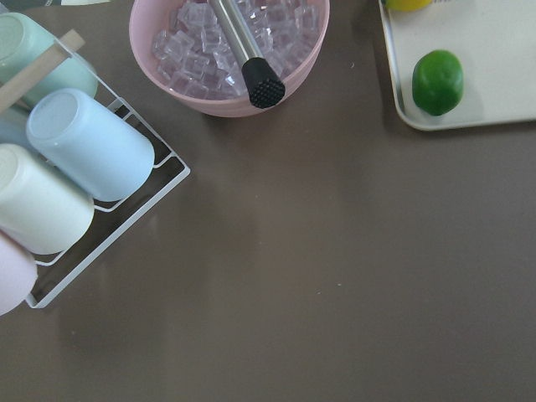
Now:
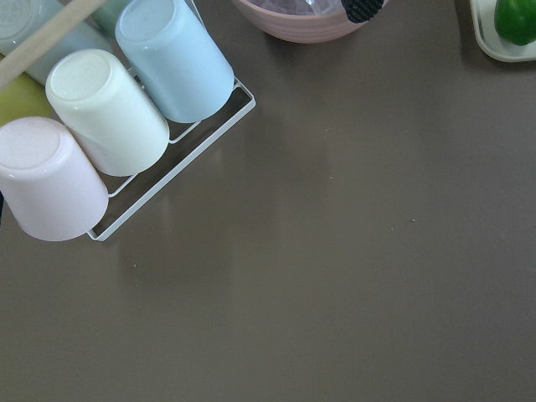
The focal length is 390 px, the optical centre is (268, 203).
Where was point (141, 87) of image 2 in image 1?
[61, 175]
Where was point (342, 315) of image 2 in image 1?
[267, 382]
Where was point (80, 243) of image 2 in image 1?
[21, 309]
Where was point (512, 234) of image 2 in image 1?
[431, 299]
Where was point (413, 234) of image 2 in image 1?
[336, 299]
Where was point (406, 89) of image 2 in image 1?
[331, 156]
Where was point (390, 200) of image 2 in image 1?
[315, 266]
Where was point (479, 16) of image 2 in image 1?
[400, 85]
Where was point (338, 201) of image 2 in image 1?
[266, 267]
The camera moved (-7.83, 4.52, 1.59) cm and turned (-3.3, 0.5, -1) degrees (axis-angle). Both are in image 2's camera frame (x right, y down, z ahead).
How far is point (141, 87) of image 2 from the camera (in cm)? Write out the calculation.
In image 1: (61, 175)
Lens distortion: small
Without the rotation = (61, 175) rotated by (3.3, -0.5, 1) degrees = (56, 148)
Shift in x = 56 − 141 = -85 px
Pixels from centre = 56 − 268 = -212 px
Depth = (focal length × move right − pixels from centre × move ahead) / shift = (390 × (-7.83) − (-212) × 1.59) / (-85) = (-3053.7 − (-337.08)) / (-85) = -2716.62 / (-85) = 32.0 cm
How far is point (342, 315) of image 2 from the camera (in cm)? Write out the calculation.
In image 1: (267, 382)
Lens distortion: small
Without the rotation = (267, 382) rotated by (3.3, -0.5, 1) degrees = (261, 355)
Shift in x = 261 − 342 = -81 px
Pixels from centre = 261 − 268 = -7 px
Depth = (focal length × move right − pixels from centre × move ahead) / shift = (390 × (-7.83) − (-7) × 1.59) / (-81) = (-3053.7 − (-11.13)) / (-81) = -3042.57 / (-81) = 37.6 cm
